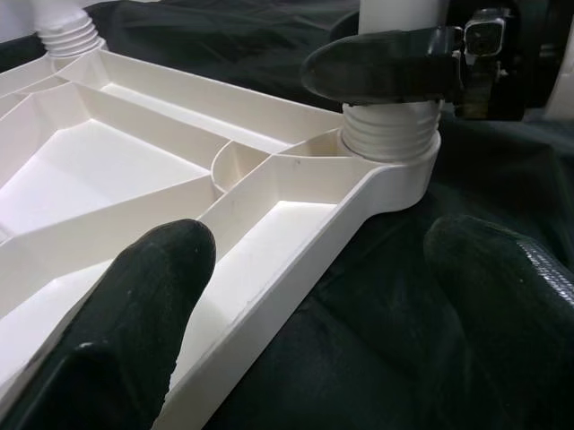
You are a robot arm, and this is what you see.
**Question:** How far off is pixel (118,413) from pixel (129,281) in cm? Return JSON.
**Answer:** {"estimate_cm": 2.0}

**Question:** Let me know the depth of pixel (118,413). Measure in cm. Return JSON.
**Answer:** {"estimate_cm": 5.7}

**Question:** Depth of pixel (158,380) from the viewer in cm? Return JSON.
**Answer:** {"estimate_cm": 6.5}

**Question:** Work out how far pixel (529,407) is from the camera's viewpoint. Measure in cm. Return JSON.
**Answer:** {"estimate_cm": 6.2}

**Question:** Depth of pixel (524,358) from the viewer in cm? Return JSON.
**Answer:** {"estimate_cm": 6.3}

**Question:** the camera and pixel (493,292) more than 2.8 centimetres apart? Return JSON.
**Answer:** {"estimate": true}

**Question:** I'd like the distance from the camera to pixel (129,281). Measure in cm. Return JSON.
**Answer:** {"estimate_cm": 6.2}

